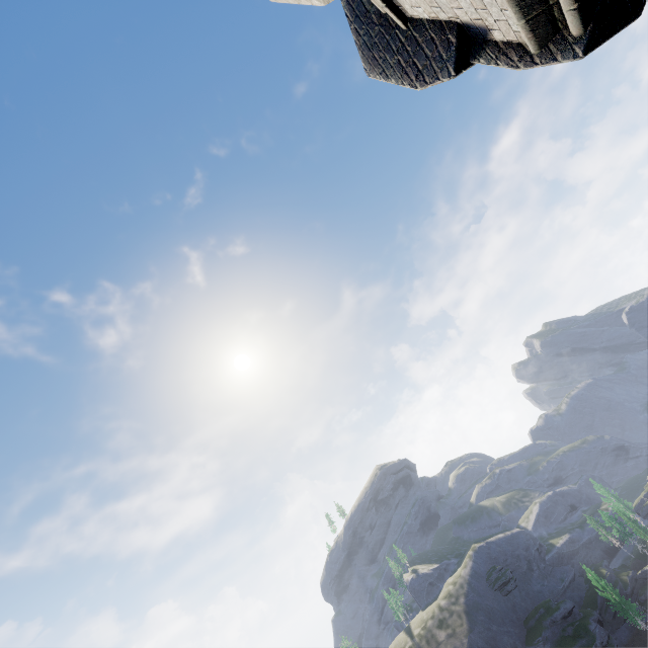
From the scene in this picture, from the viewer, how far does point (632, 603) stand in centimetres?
6881

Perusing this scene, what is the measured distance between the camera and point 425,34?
4.05 meters

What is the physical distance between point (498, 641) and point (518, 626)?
6.75 meters

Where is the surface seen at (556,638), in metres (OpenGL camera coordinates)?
(50.43, -68.23, -70.31)

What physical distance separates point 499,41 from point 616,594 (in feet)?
362

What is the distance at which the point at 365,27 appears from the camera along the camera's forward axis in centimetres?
471

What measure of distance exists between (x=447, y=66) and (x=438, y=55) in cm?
17

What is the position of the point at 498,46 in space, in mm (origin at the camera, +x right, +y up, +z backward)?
(1992, 3170, -3695)

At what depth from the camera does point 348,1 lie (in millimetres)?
4660

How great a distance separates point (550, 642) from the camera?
70.3 m

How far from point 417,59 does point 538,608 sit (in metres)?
113

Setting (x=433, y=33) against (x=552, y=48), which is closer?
(x=552, y=48)

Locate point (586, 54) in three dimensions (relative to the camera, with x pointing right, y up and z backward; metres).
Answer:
(2.55, 2.62, -3.15)

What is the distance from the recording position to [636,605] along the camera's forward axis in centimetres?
7556

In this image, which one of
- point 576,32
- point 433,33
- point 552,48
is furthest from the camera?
point 433,33

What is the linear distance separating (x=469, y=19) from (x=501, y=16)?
1.46 feet

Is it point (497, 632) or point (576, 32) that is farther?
point (497, 632)

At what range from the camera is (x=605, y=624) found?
75.8m

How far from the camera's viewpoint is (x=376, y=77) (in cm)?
513

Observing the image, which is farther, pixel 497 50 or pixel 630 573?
pixel 630 573

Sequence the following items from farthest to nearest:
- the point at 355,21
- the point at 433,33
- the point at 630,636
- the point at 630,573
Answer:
the point at 630,573, the point at 630,636, the point at 355,21, the point at 433,33

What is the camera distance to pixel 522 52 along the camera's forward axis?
354 cm

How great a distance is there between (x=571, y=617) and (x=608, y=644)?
6.34 metres
